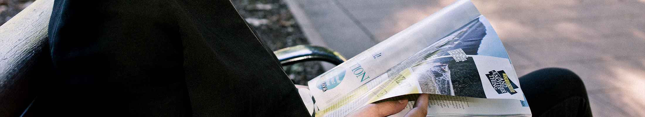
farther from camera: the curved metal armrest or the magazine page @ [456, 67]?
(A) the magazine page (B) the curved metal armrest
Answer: B
